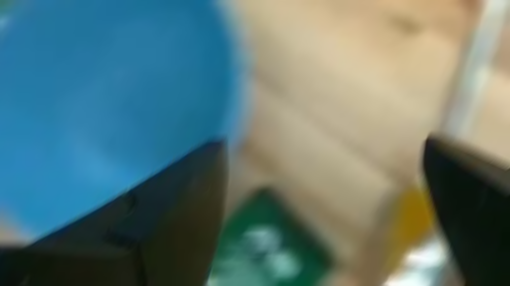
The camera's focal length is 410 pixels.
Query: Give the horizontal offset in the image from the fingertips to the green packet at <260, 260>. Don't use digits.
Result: left: one inch
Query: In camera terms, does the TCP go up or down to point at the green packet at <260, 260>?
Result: down
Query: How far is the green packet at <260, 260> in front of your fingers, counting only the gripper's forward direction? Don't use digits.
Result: three inches
